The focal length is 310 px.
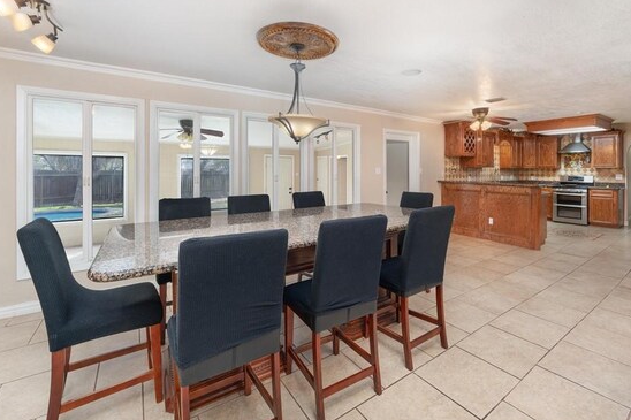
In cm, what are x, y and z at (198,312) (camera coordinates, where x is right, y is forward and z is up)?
(-44, 118, -39)

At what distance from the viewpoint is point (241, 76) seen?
11.5ft

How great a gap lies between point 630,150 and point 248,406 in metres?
9.05

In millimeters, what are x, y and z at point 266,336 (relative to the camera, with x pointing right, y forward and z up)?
(-211, 1351, -560)

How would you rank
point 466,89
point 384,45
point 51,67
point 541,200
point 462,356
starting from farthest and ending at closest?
1. point 541,200
2. point 466,89
3. point 51,67
4. point 384,45
5. point 462,356

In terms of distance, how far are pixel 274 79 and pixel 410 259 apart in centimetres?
273

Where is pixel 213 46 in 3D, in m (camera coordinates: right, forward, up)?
(-0.86, 2.71, 1.40)

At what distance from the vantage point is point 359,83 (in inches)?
145

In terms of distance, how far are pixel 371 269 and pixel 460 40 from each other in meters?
2.12

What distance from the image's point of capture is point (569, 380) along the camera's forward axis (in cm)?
170

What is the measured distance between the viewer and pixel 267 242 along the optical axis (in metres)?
1.21

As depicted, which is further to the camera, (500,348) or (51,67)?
(51,67)

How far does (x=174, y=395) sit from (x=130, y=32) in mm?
2585

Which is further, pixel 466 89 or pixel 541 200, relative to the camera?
pixel 541 200

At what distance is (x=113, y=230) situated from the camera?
83.3 inches

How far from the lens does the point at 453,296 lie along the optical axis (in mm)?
2977

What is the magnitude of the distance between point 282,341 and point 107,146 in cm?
289

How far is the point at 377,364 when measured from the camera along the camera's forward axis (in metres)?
1.67

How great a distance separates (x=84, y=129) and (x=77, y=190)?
0.62 m

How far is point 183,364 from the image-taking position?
3.93ft

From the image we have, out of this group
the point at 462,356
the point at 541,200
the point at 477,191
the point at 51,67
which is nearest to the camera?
the point at 462,356

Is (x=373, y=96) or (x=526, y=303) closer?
(x=526, y=303)

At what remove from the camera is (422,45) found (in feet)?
8.45
